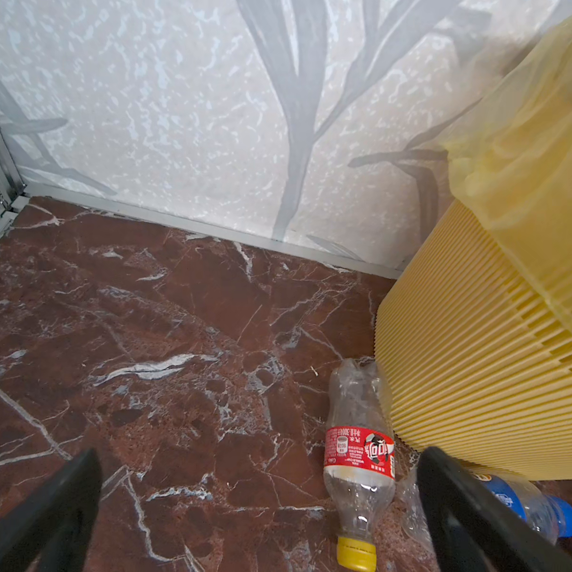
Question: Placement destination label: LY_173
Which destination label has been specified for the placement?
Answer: The specified destination label is LY_173.

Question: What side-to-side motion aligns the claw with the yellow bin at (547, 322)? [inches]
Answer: 6.5 inches to the right.

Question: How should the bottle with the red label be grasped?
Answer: Gently, around its middle.

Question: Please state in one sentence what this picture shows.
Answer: The picture shows a ribbed yellow bin with a plastic liner and two plastic bottles on a reddish-brown marble-patterned floor beside a patterned wall.

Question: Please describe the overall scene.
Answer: A ribbed yellow container lined with a translucent yellow bag stands on the right, near a pale wall decorated with grey branch-like shapes. A clear bottle with a red label and a yellow cap lies on the dark reddish-brown veined floor, and another bottle with a blue label and a blue cap lies close to it. Dark gripper fingers are visible at the lower edge of the view.

